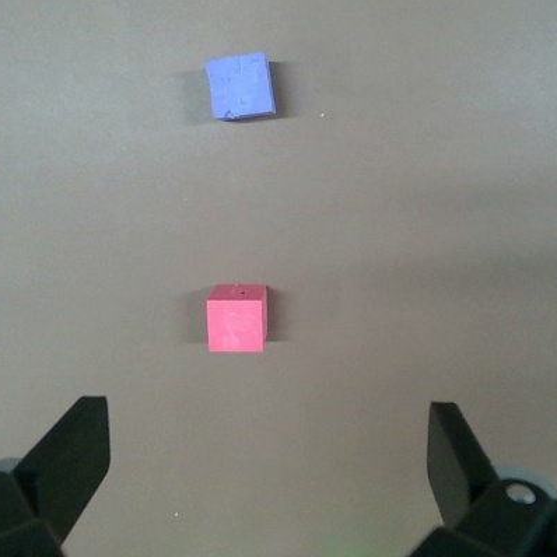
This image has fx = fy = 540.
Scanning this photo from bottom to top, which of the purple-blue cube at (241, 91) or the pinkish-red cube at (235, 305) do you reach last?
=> The purple-blue cube.
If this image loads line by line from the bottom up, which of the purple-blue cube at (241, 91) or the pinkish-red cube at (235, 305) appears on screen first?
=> The pinkish-red cube.
